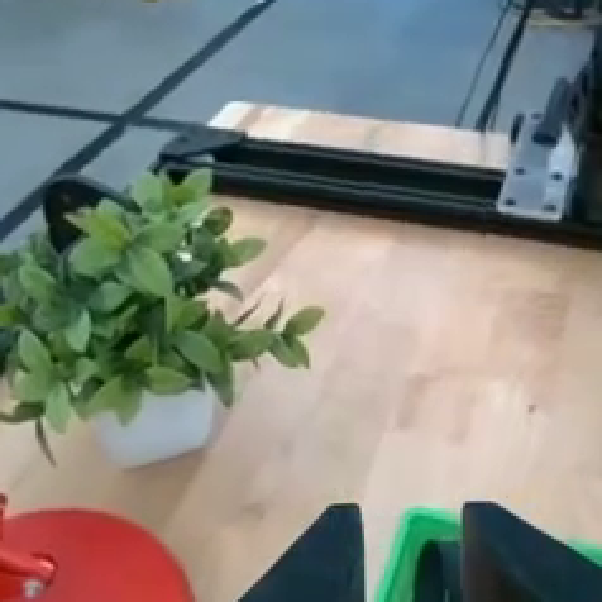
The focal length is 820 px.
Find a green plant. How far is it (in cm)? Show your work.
Location: (102, 335)
Edges: (80, 212), (160, 393)
Apparent span = sqrt((160 - 80)^2 + (393 - 212)^2) = 198 px
True span: about 8.7 cm
Distance from the camera = focal length * true span / apparent span = 820 * 8.7 / 198 = 36.0 cm
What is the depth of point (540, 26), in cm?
338.6
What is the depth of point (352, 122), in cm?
79.1
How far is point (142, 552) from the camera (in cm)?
39.5
